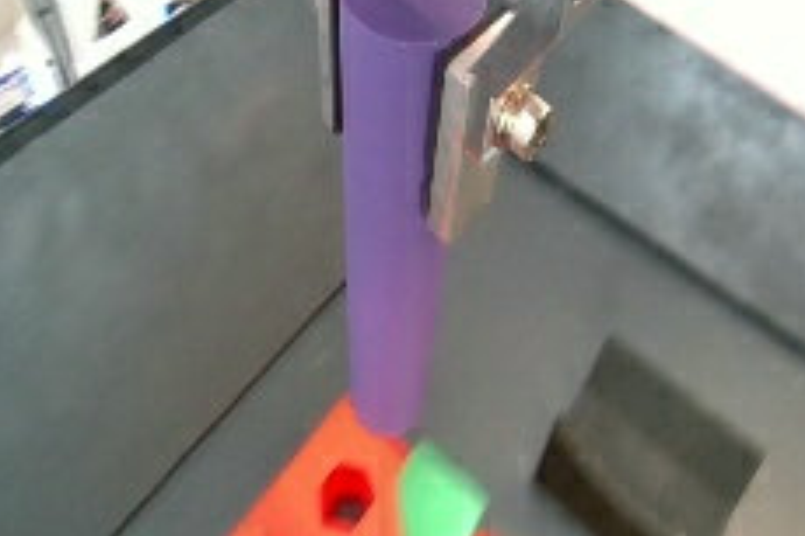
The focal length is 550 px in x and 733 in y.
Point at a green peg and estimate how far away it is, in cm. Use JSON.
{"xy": [442, 506], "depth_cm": 25.8}
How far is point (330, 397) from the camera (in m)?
0.461
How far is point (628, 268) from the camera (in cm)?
51.7
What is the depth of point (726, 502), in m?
0.397
